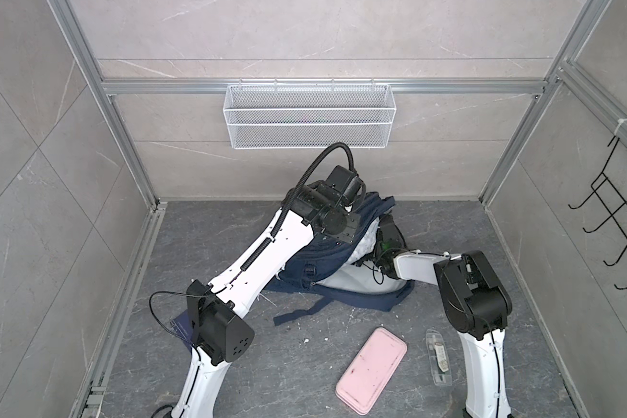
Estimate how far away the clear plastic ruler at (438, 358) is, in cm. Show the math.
Edge pixels: (434, 330), (443, 386)
Actual size ≈ 13.4 cm
Size in the image = √((443 - 434)² + (386 - 330)²) = 57 px
Focal length ≈ 350 px
Depth = focal length × actual size / size in the image = 350 × 13.4 / 57 = 82.3 cm
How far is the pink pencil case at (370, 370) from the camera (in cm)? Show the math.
Edge pixels: (352, 359), (388, 381)
Actual size ≈ 9.6 cm
Size in the image = √((388 - 352)² + (381 - 359)²) = 42 px
Depth = focal length × actual size / size in the image = 350 × 9.6 / 42 = 80.0 cm
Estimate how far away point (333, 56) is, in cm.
88.9
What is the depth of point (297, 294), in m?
0.989
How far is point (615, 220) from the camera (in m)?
0.744
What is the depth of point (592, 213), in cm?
83.8
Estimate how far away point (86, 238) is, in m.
0.909
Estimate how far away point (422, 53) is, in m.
0.889
